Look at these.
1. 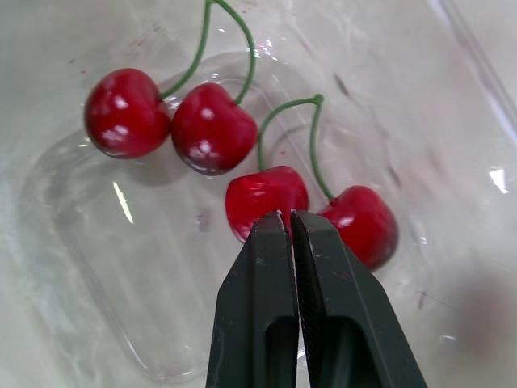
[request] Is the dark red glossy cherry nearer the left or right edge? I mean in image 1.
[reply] left
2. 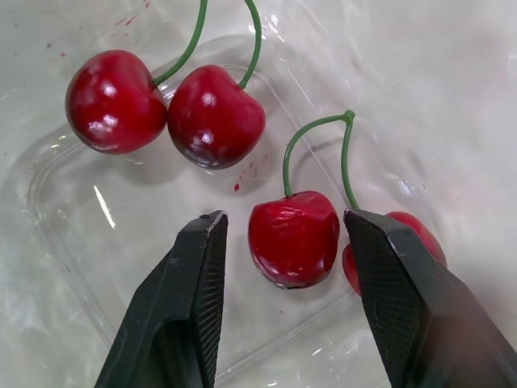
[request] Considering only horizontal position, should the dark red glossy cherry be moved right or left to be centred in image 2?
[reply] right
